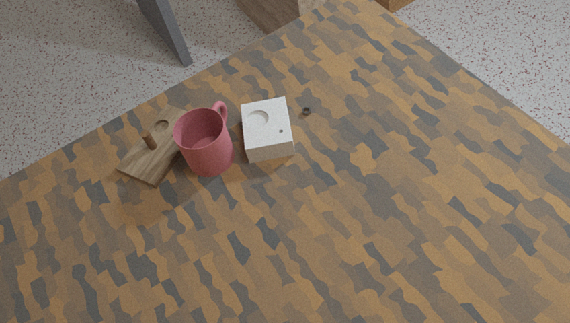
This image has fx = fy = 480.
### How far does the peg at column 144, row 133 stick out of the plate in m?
0.034

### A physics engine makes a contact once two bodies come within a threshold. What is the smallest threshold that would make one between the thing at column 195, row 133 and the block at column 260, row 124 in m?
0.020

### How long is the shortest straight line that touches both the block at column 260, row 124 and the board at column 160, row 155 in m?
0.063

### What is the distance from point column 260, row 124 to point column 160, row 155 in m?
0.158

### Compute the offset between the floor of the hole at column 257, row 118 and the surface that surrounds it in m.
0.005

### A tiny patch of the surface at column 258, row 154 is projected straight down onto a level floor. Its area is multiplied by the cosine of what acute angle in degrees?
90

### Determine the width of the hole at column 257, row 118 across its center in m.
0.034

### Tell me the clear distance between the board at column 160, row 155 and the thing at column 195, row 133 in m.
0.011

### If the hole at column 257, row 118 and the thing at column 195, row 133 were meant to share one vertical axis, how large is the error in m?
0.084

